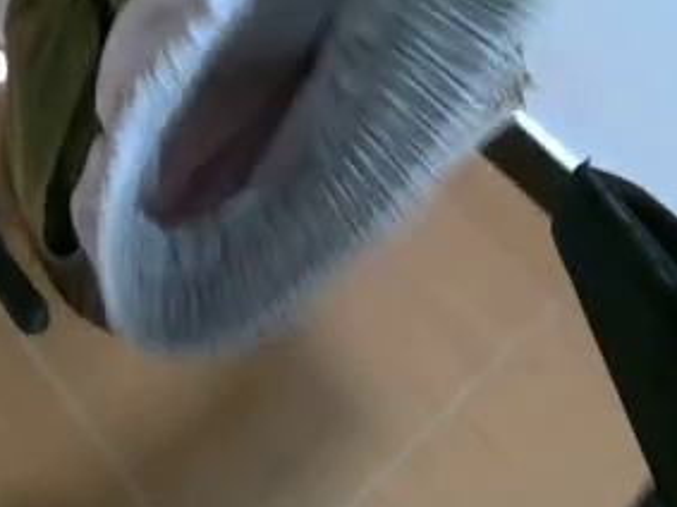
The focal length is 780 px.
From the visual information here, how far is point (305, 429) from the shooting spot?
0.965m

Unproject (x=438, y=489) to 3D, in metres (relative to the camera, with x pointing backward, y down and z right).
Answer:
(-0.993, 0.286, 0.118)

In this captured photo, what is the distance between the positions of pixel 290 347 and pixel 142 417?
21.3cm

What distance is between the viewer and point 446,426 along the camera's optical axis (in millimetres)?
1042

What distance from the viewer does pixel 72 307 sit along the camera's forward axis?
3.044 ft

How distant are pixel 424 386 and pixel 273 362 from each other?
20.6cm

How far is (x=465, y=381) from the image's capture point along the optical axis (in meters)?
1.093

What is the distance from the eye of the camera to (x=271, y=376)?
39.05 inches

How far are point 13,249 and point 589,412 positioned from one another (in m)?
0.807

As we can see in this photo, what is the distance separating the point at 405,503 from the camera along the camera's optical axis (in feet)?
3.167

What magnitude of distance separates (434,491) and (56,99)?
66.4cm

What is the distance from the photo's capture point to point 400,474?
98.2cm

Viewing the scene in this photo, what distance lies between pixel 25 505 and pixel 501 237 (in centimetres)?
79.5

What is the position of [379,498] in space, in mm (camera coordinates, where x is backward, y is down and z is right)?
(-953, 289, 45)

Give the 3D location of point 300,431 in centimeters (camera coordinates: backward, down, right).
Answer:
(-96.1, 21.5, -4.8)

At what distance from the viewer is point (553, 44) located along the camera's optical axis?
4.090 feet

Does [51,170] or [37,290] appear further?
[37,290]

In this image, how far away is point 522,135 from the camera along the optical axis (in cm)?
132.8

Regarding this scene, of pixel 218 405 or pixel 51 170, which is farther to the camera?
pixel 218 405

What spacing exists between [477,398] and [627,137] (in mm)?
469
